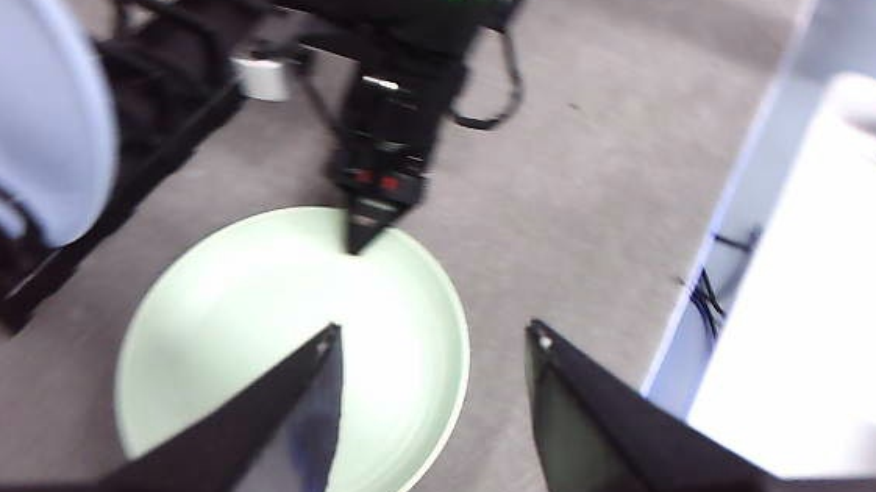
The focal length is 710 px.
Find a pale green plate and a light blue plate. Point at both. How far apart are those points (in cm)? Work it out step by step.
Pale green plate: pixel (269, 327), depth ~ 44.9 cm
Light blue plate: pixel (10, 78), depth ~ 43.9 cm
Difference across the image ~ 22.0 cm
Depth difference = 44.9 - 43.9 = 1.0 cm
Distance = sqrt(difference across the image**2 + depth difference**2) = sqrt(22.0**2 + 1.0**2) = 22.0 cm
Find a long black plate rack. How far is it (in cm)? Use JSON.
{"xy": [175, 61], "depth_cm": 50.2}
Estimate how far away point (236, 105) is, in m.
0.552
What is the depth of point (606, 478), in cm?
9.0
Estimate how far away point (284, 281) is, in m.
0.464
